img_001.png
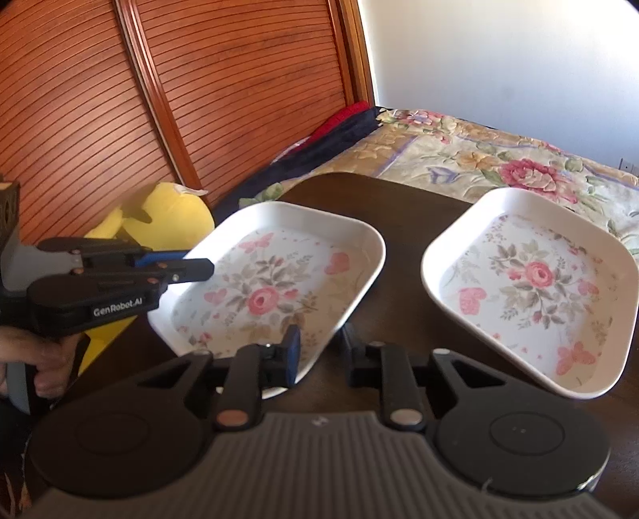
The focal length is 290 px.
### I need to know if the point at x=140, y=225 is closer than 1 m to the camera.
Yes.

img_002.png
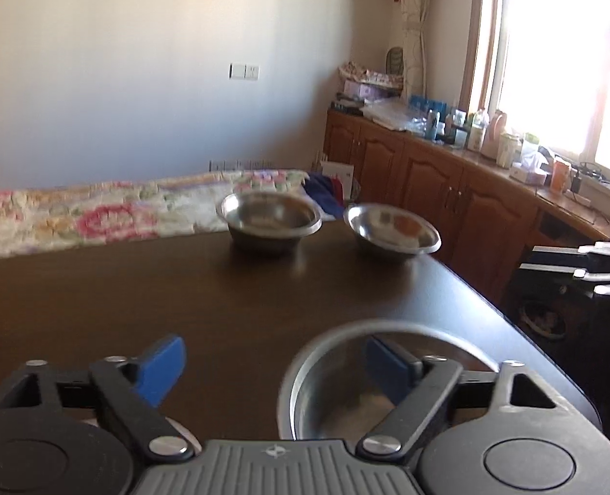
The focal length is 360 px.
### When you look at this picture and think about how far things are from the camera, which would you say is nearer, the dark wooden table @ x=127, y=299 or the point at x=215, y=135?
The dark wooden table @ x=127, y=299.

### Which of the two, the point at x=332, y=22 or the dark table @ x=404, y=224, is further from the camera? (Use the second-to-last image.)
The point at x=332, y=22.

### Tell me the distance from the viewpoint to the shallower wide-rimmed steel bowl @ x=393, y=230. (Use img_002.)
0.513 m.

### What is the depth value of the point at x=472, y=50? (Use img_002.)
1.613 m.

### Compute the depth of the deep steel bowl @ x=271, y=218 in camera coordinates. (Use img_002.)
0.488 m.

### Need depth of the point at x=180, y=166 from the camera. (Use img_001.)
0.631 m.

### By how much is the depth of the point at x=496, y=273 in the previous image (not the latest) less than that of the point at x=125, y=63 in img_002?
1.432 m.

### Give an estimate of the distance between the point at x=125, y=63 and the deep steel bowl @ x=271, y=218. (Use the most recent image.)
1.742 m.

